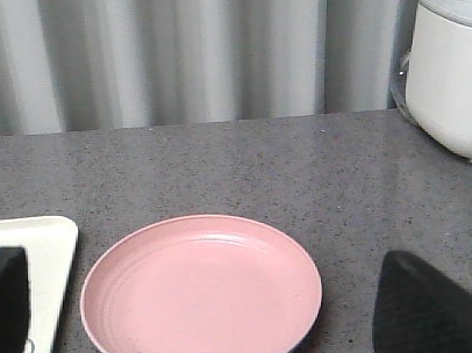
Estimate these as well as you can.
In the gripper's own coordinates, how far up or down is the round pink plate located at (199, 301) from its approach axis? Round it.
Roughly 0.22 meters down.

How far away does the round pink plate located at (199, 301) sit from the point where this was shot? Round it.
I'd estimate 0.49 meters.

